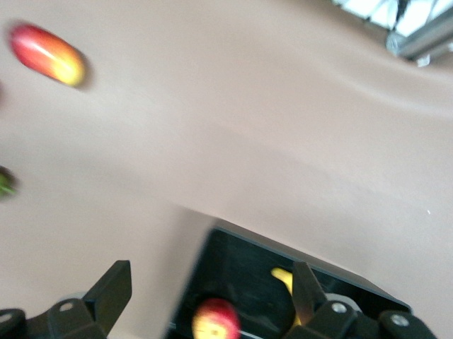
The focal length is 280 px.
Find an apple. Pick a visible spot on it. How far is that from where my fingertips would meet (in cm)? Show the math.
Where the fingertips would meet: at (211, 276), depth ≈ 16.4 cm
Apple: at (216, 319), depth ≈ 42.9 cm
Forward = object depth − fingertip depth = 42.9 − 16.4 = 26.5 cm
Right of the fingertips ≈ -0.9 cm
Down from the fingertips ≈ 17.0 cm
Straight-line distance = √(forward² + right² + down²) = √(26.5² + (-0.9)² + 17.0²) = 31.5 cm
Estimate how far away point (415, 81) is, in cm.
47.3
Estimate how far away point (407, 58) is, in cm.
46.4
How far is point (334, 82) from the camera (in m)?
0.473
